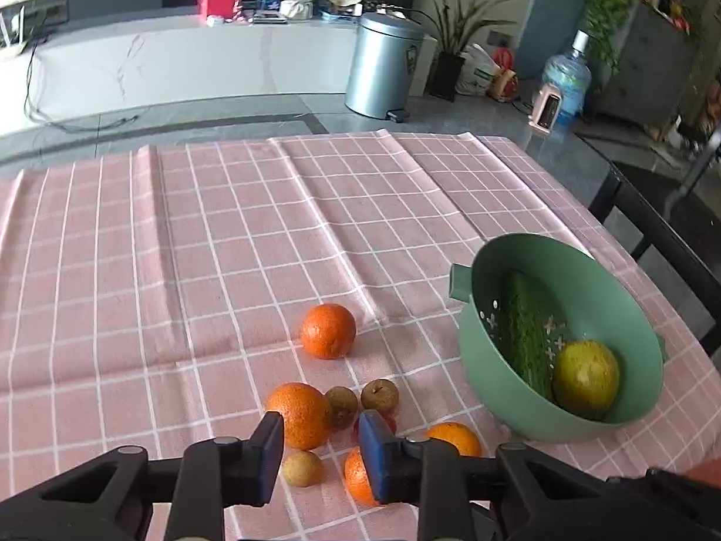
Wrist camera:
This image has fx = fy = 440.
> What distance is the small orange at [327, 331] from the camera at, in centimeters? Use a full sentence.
Looking through the camera, the small orange at [327, 331] is about 31.7 centimeters away.
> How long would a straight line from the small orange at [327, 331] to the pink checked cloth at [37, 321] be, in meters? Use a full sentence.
In the real scene, the small orange at [327, 331] and the pink checked cloth at [37, 321] are separated by 0.249 meters, point to point.
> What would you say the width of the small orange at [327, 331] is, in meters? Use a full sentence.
The span of the small orange at [327, 331] from edge to edge is 0.042 meters.
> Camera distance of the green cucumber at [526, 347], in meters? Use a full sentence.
Seen from the camera, the green cucumber at [526, 347] lies at a depth of 0.329 meters.
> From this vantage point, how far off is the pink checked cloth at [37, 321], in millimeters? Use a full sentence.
Seen from the camera, the pink checked cloth at [37, 321] lies at a depth of 321 millimeters.
